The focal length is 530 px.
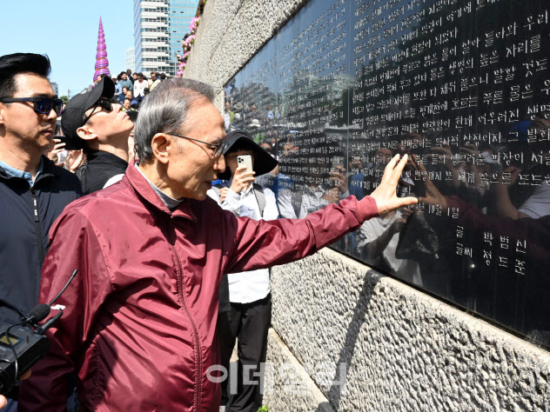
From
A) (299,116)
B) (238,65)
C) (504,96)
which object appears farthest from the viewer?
(238,65)

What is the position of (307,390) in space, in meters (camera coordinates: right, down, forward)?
(0.21, 1.17, 3.32)

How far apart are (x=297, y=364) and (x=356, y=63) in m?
2.11

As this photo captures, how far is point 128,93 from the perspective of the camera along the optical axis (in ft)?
61.7

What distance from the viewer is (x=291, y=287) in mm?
3906

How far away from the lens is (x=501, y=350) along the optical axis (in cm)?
157

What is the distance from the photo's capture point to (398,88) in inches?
87.2

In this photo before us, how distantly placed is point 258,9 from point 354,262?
3.07 metres

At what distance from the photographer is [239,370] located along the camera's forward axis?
3971 mm

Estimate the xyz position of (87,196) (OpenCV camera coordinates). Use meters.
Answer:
(-0.63, -0.03, 1.76)

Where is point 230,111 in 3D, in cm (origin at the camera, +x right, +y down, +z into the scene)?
(-60, -127, 708)

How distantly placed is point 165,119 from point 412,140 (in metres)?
0.98

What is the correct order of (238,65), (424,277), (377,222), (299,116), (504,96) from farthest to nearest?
1. (238,65)
2. (299,116)
3. (377,222)
4. (424,277)
5. (504,96)

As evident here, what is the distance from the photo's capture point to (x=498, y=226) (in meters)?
1.59

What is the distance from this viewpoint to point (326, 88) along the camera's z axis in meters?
3.10

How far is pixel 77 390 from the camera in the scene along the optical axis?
181 cm

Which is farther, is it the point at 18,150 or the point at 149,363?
the point at 18,150

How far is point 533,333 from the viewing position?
1483 millimetres

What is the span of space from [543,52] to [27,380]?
1.75 metres

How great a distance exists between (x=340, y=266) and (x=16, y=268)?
1602mm

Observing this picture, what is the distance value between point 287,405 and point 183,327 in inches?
87.8

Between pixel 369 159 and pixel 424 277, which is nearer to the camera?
pixel 424 277

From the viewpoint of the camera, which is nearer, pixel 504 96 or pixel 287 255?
pixel 504 96
